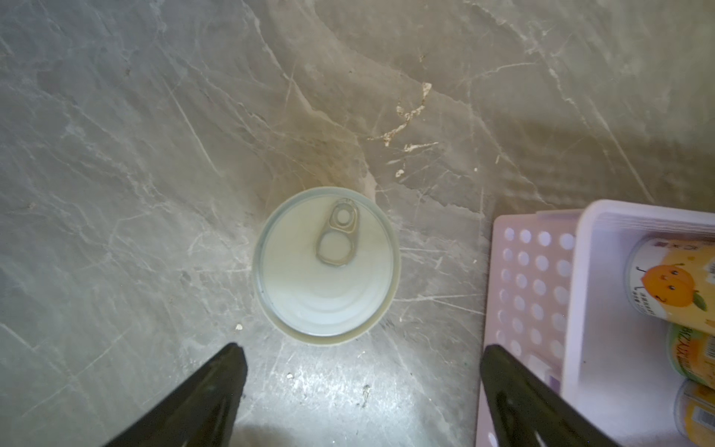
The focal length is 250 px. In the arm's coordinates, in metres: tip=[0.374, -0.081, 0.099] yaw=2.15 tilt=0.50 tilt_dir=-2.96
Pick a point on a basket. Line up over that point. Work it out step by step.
Basket: pixel (533, 279)
Going straight down, the gripper lands at: (345, 319)
Offset right in the picture ~ 0.126 m
Offset up in the picture ~ 0.011 m
Picture right, in the arm's axes = (cos(yaw), sin(yaw)) = (cos(2.15), sin(2.15)) = (-0.547, 0.837)
Picture up, in the arm's axes = (-sin(yaw), cos(yaw)) = (-0.837, -0.547)
Move = offset right * picture right + offset up * picture up = 0.126 * (-0.547, 0.837) + 0.011 * (-0.837, -0.547) = (-0.078, 0.099) m
New position = tip + move = (0.374, -0.081) + (-0.078, 0.099) = (0.296, 0.018) m
Length of the move = sqrt((-0.078)**2 + 0.099**2) = 0.126 m
Lined up already (within 0.02 m)? 0.126 >= 0.02, so no
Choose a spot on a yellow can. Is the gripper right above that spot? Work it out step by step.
Yellow can: pixel (327, 266)
Going straight down, the gripper lands at: (345, 319)
Offset right in the picture ~ -0.009 m
Offset up in the picture ~ 0.026 m
Picture right, in the arm's axes = (cos(yaw), sin(yaw)) = (cos(2.15), sin(2.15)) = (-0.547, 0.837)
Picture up, in the arm's axes = (-sin(yaw), cos(yaw)) = (-0.837, -0.547)
Move = offset right * picture right + offset up * picture up = -0.009 * (-0.547, 0.837) + 0.026 * (-0.837, -0.547) = (-0.017, -0.022) m
New position = tip + move = (0.374, -0.081) + (-0.017, -0.022) = (0.357, -0.103) m
Length of the move = sqrt((-0.017)**2 + (-0.022)**2) = 0.028 m
Lined up (within 0.02 m)? 0.028 >= 0.02, so no
